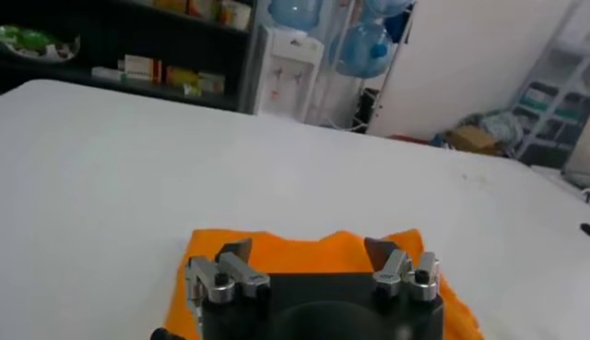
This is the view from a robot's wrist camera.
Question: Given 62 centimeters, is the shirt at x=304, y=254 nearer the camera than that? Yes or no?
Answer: Yes

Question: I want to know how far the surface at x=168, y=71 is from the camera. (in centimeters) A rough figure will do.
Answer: It's 169 centimeters away.

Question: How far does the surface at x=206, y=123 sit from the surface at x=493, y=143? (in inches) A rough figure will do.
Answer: It's about 92 inches.

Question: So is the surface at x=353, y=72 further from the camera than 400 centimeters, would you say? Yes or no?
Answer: No

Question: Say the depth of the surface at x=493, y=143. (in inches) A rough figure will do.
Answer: Close to 88 inches.

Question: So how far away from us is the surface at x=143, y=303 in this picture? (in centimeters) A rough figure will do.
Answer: Somewhere near 24 centimeters.

